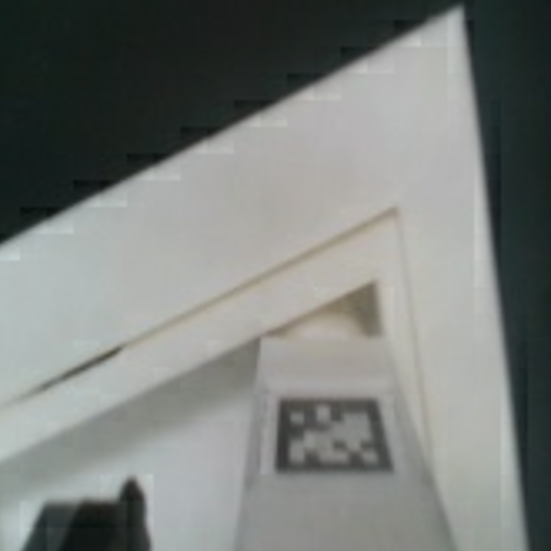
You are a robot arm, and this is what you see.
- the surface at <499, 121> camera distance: 14.6 cm
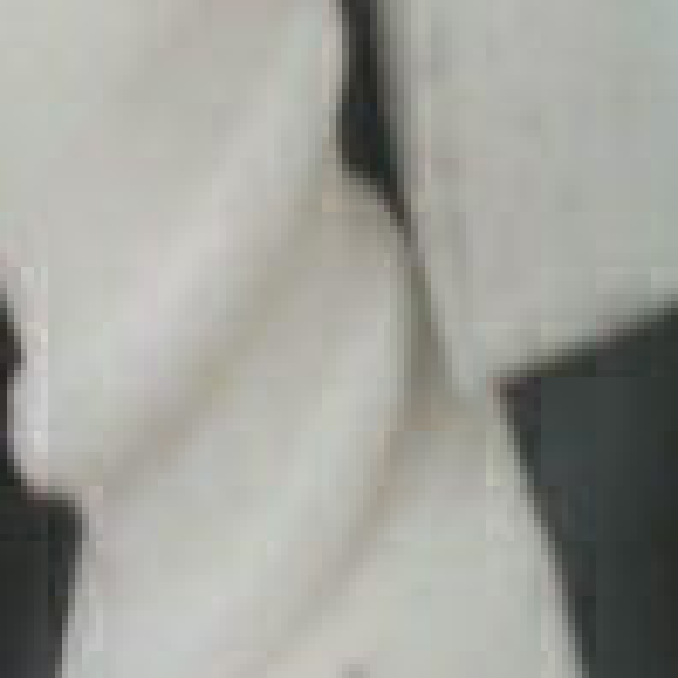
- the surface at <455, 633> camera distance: 6.3 cm
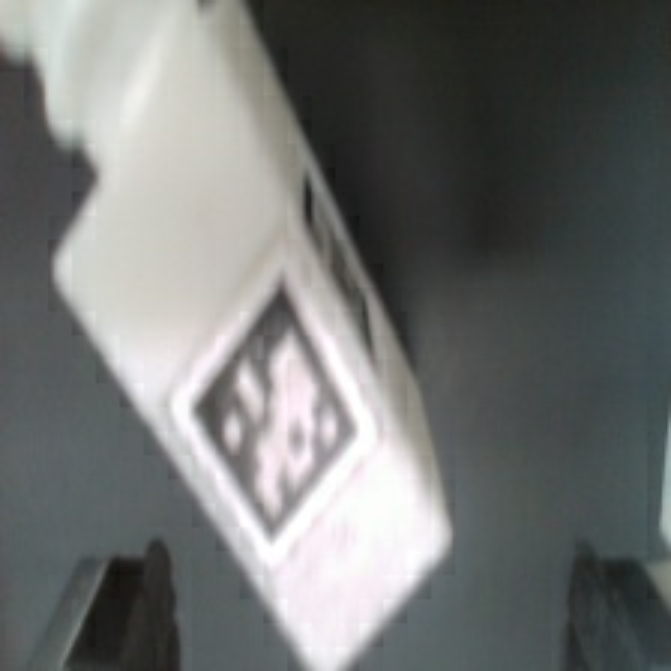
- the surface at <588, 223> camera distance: 10.8 cm
